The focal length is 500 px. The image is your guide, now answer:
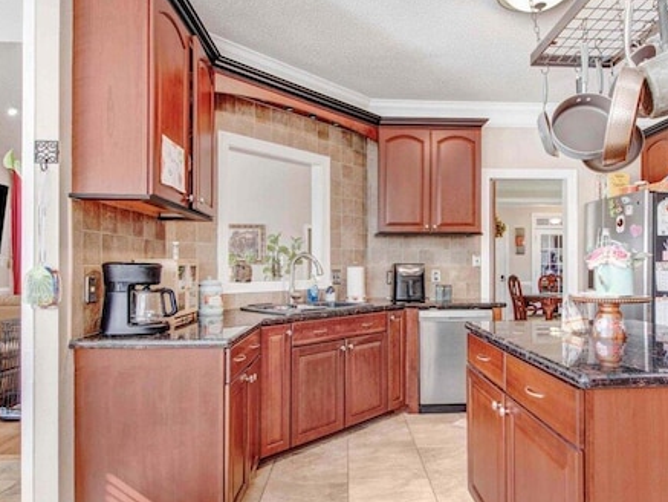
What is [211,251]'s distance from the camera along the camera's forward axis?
10.9 feet

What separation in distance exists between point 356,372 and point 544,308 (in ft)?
17.1

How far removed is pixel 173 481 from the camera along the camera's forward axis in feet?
6.74

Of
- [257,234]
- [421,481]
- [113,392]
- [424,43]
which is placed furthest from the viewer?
[257,234]

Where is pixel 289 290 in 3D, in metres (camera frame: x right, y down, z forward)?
(-0.31, 0.29, 3.64)

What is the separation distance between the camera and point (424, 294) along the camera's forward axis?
4.09 m

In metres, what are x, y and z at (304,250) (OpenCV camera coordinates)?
(-0.23, 0.00, 4.23)

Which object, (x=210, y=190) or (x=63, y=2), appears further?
(x=210, y=190)

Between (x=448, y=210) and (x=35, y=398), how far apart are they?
310 centimetres

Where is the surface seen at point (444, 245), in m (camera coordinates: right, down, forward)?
(0.99, -0.05, 4.38)

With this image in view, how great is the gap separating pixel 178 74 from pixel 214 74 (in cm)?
73

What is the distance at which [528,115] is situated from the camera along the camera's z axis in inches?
172

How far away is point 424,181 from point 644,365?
9.74 ft

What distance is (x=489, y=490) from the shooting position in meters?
1.92

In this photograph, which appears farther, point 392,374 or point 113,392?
point 392,374

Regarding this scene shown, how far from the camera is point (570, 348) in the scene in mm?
1568

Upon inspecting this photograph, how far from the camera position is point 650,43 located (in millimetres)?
1769

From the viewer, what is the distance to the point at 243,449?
7.85 ft

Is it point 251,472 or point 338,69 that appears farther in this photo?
point 338,69

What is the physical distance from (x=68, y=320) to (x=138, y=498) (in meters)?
0.76

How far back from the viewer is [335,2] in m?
2.75

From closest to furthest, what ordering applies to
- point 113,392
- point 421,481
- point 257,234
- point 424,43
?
point 113,392 < point 421,481 < point 424,43 < point 257,234

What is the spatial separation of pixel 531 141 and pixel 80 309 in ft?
12.5
